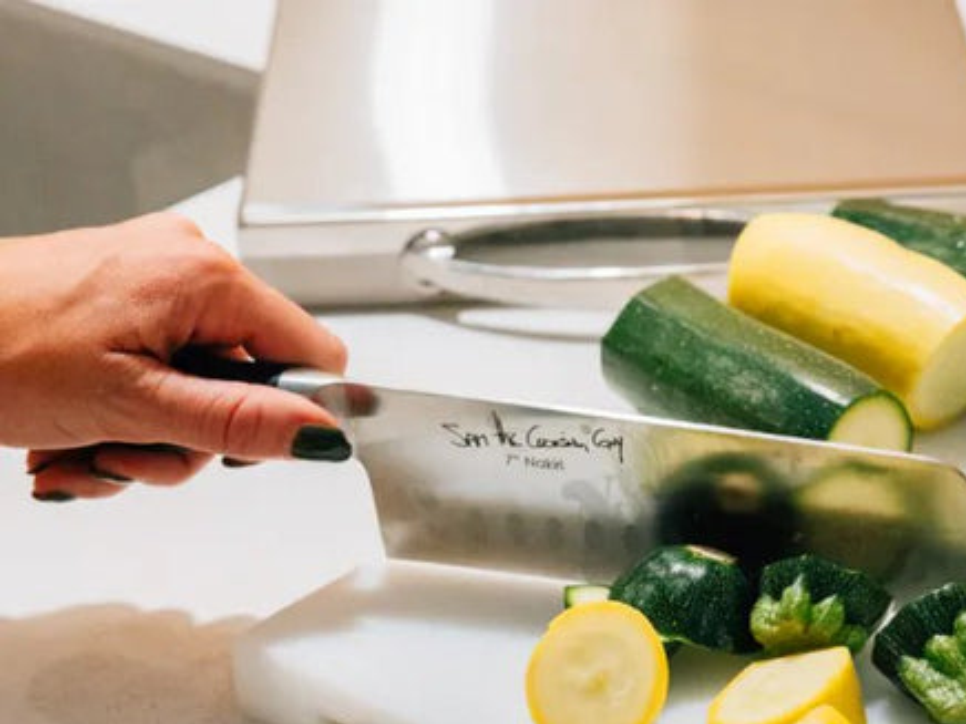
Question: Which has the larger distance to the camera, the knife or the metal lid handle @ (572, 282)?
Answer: The metal lid handle

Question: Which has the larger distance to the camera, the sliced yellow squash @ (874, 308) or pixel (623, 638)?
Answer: The sliced yellow squash @ (874, 308)

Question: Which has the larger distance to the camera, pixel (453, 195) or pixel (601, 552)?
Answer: Pixel (453, 195)

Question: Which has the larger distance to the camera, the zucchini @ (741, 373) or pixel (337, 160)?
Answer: Pixel (337, 160)

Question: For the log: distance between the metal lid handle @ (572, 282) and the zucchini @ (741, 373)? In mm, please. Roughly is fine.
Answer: 141 mm

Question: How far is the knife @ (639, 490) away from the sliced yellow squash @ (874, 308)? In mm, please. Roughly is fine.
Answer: 118 mm

